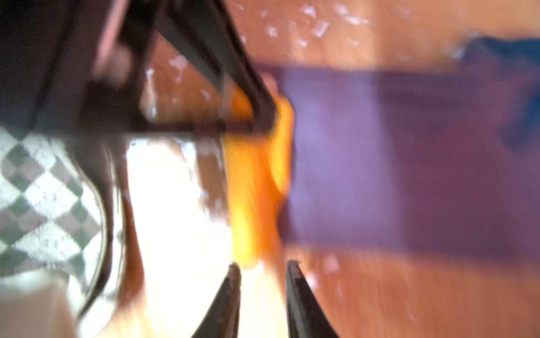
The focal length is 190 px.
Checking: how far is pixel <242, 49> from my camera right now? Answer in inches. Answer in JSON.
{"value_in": 3.0}
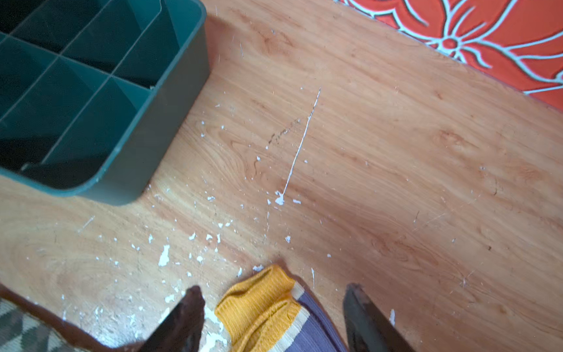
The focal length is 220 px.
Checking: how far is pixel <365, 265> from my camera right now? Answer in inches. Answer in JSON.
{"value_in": 10.3}
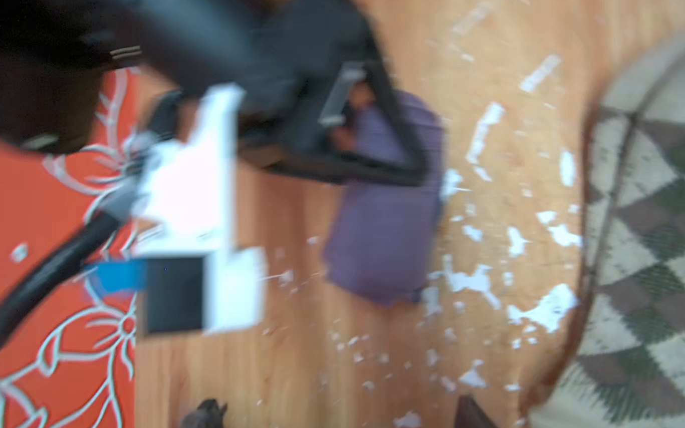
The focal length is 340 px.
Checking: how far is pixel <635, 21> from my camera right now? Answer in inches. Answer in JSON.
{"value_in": 6.0}
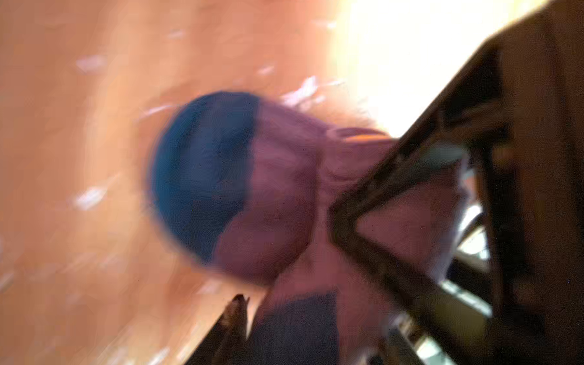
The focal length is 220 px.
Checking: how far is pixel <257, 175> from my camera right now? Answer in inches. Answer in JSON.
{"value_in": 4.1}
